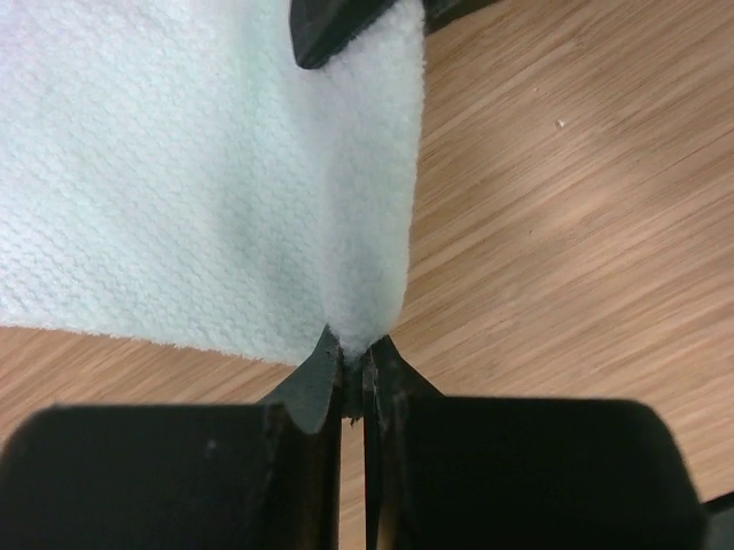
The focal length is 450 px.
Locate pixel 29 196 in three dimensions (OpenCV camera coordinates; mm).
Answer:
(-110, -26, 145)

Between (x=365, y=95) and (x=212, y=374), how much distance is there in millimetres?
124

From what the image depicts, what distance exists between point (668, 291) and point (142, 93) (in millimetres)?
181

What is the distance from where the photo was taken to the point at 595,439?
3.3 centimetres

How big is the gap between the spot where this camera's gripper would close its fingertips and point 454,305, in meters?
0.04

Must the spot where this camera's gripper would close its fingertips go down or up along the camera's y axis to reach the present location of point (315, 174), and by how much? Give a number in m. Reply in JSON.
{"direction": "up", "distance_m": 0.048}

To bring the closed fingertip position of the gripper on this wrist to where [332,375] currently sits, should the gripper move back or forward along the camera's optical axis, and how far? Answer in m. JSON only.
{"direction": "back", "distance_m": 0.051}

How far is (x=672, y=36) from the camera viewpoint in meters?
0.13

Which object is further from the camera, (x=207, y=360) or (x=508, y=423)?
(x=207, y=360)

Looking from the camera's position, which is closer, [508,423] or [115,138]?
[508,423]

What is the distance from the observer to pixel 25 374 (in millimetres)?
186

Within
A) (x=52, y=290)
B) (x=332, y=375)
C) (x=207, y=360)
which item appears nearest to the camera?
(x=332, y=375)

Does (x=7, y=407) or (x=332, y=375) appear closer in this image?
(x=332, y=375)

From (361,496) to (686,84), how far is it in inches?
7.21

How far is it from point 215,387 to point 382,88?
13.2 cm

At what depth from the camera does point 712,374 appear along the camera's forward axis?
0.15 metres

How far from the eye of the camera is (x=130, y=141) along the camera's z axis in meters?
0.14

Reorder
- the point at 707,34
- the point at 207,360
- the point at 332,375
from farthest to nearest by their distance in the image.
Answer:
the point at 207,360 > the point at 707,34 > the point at 332,375

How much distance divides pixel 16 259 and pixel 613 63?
200mm

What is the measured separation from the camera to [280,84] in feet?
0.42

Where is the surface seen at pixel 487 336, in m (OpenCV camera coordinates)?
(0.042, 0.021, 0.159)

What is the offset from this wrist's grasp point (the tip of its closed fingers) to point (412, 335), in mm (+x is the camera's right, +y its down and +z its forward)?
(19, 3, 13)

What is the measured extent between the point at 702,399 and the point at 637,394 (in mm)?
22

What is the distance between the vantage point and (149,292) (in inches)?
5.95

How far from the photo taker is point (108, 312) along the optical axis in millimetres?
153

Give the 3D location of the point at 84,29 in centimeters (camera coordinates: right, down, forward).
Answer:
(-8.7, -7.6, 13.6)

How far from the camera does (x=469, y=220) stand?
5.93 inches
